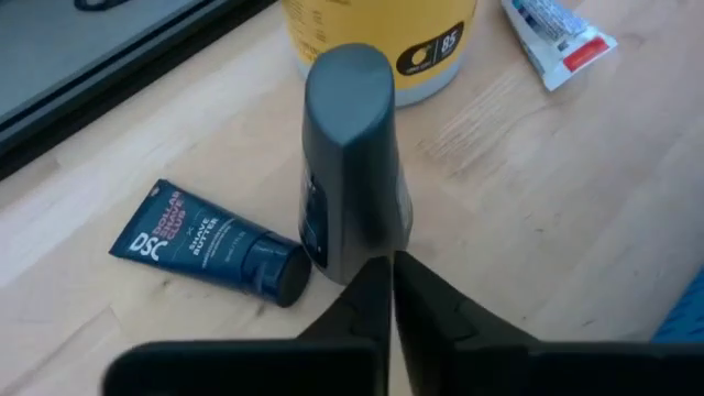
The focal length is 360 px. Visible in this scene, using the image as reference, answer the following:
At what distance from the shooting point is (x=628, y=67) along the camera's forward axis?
0.21m

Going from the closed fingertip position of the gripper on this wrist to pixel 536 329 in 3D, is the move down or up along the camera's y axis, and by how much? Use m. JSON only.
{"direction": "down", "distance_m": 0.035}

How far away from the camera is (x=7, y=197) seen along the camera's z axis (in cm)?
19.9

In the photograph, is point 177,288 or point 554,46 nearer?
point 177,288

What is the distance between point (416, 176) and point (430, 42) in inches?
2.56

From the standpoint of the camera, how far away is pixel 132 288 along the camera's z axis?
0.17 m

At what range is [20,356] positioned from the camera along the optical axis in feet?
0.53

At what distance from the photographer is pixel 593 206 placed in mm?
172

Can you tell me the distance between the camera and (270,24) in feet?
0.80

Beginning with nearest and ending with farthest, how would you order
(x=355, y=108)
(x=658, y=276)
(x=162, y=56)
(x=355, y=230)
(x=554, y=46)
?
(x=355, y=108), (x=355, y=230), (x=658, y=276), (x=554, y=46), (x=162, y=56)

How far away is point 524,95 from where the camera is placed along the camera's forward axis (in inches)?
8.01

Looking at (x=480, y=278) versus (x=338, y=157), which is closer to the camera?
(x=338, y=157)

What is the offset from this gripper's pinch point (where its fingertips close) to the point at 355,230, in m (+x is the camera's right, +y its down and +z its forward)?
(-0.010, -0.010, 0.003)

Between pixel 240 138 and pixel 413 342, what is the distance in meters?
0.16

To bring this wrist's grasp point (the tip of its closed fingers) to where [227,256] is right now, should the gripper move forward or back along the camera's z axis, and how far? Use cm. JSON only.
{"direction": "forward", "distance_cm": 4.0}

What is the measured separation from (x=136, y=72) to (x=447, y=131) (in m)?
0.20

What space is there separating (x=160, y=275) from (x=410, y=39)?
164 millimetres

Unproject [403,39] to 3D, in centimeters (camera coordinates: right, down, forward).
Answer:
(2.2, -7.4, 16.1)

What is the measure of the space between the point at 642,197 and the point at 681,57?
10.2cm

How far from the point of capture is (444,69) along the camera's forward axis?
0.19 meters

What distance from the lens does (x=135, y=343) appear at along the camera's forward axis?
0.523ft

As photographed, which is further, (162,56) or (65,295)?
(162,56)

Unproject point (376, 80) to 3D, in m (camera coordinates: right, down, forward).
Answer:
(0.005, -0.030, 0.089)

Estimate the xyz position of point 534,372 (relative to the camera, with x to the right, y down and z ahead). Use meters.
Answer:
(0.018, 0.017, 0.036)

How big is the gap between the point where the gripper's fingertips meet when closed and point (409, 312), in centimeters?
2.8

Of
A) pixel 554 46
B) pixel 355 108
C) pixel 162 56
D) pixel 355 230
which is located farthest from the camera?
pixel 162 56

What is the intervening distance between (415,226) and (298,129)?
0.285 feet
